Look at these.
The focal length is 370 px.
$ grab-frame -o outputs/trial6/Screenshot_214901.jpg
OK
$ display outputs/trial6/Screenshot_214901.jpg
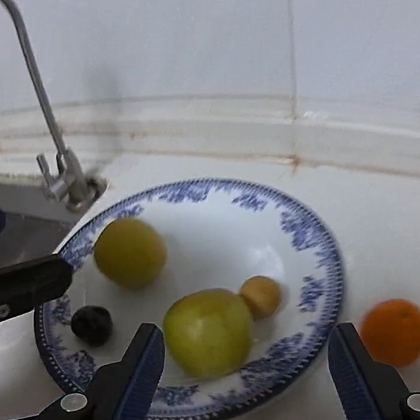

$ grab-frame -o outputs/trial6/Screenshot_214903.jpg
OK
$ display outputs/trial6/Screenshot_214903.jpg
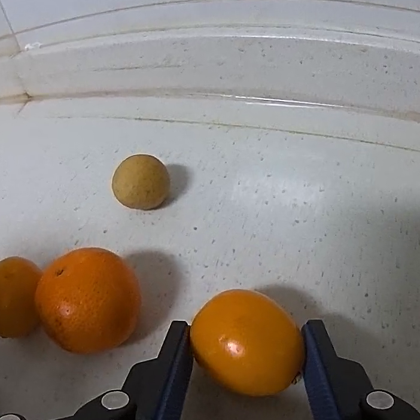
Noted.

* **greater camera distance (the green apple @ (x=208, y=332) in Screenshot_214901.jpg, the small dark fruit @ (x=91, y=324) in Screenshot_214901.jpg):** The small dark fruit
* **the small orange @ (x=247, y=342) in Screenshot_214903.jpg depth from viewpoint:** 0.101 m
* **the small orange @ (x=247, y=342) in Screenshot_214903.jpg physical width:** 0.036 m
